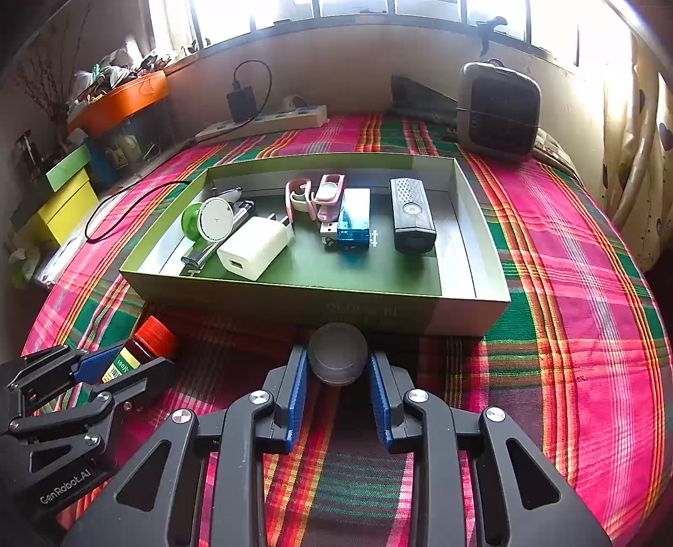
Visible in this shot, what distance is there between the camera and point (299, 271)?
0.168 m

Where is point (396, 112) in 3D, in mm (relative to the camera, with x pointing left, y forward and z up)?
(-117, 409, 324)

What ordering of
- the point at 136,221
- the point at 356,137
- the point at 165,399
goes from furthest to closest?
the point at 356,137
the point at 136,221
the point at 165,399

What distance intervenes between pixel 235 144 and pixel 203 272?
1.044 ft

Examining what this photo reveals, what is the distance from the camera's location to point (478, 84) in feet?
0.689

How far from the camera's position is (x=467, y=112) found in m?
0.245

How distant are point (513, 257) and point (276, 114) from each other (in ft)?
1.431

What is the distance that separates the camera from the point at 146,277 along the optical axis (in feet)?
0.441

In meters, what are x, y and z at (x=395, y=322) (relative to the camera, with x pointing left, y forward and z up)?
(-0.030, 0.125, -0.020)

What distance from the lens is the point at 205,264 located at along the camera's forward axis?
0.181 metres

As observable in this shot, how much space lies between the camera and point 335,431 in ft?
0.348

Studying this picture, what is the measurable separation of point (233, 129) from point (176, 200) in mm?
287

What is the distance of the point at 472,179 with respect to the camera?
0.237 m

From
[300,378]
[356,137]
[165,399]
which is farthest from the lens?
[356,137]

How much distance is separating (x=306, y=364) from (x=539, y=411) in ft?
0.417

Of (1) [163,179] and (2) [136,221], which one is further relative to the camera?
(1) [163,179]

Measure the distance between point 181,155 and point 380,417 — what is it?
549 mm

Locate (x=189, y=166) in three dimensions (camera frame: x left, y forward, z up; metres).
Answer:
(0.240, 0.346, 0.190)

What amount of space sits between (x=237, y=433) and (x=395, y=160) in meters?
0.217

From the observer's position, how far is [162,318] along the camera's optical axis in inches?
6.08

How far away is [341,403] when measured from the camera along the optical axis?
115 millimetres

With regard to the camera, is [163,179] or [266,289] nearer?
[266,289]

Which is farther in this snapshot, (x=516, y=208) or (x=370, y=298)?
(x=516, y=208)
